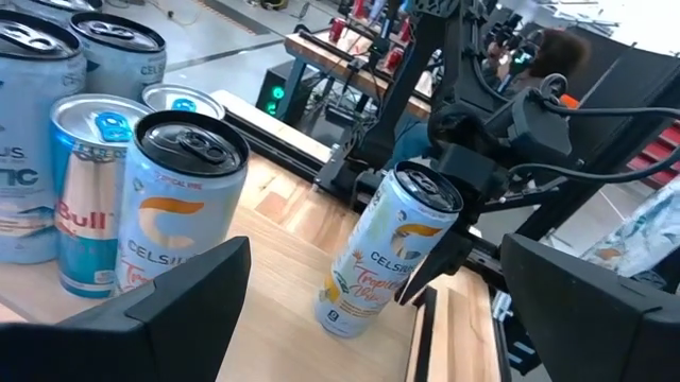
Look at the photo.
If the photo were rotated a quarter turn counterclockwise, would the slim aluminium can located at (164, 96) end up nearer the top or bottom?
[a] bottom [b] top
[a]
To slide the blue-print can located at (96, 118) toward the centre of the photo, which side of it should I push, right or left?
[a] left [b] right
[a]
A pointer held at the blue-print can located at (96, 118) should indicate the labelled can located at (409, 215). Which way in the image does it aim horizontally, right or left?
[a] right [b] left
[a]
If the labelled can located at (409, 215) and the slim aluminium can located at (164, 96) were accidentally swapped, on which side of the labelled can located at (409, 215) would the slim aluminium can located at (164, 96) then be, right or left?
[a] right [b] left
[a]
